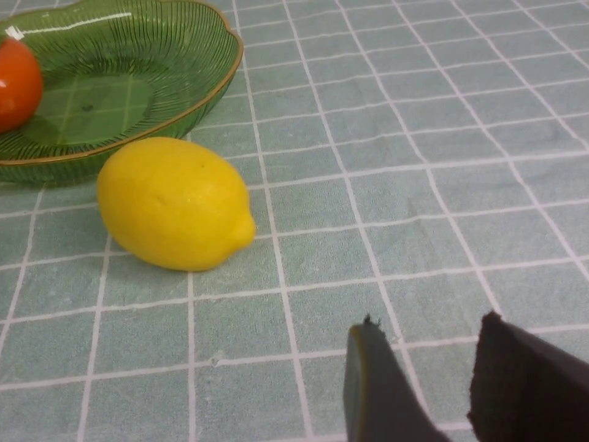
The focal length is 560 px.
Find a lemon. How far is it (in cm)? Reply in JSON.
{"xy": [172, 189], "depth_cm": 26.2}
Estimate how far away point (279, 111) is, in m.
0.408
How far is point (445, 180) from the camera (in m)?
0.329
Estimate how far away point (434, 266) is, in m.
0.285
